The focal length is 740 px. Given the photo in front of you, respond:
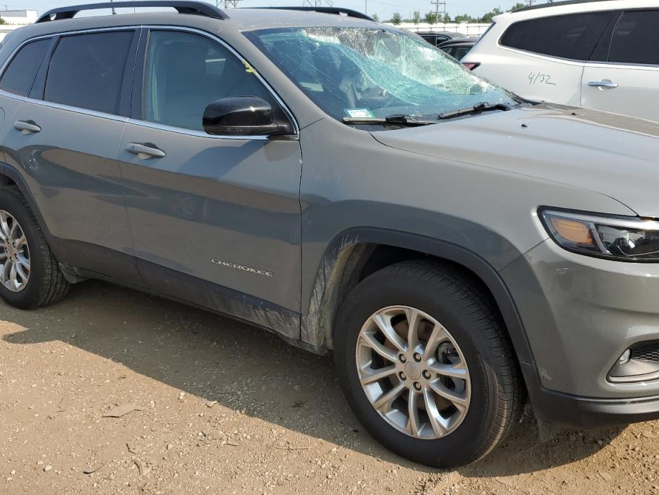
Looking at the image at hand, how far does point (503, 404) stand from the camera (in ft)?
8.73

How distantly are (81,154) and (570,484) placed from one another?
2.94 metres

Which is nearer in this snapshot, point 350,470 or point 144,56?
point 350,470

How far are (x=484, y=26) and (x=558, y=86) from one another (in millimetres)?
61618

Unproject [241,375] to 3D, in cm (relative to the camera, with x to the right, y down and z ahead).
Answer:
(-45, 66, 388)

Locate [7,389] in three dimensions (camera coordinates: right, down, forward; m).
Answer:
(-1.62, 0.72, 3.87)

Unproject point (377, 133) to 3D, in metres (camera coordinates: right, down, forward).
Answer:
(0.20, -0.46, 3.02)

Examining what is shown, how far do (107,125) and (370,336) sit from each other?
195cm

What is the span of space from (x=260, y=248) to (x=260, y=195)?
0.79 feet

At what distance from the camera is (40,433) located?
3.44m

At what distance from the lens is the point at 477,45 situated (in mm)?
7287

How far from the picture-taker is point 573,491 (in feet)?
9.16

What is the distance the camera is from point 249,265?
338cm

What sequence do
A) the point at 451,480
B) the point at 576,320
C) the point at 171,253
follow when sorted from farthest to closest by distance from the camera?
the point at 171,253
the point at 451,480
the point at 576,320

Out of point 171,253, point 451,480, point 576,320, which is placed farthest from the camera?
point 171,253

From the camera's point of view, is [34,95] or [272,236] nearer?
[272,236]

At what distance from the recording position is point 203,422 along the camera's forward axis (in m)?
3.45

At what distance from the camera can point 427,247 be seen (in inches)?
107

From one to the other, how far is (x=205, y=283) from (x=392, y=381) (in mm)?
1099

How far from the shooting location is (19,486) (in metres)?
3.06

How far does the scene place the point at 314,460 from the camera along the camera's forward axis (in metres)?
3.09

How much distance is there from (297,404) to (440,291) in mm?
1171

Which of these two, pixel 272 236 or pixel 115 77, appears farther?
pixel 115 77
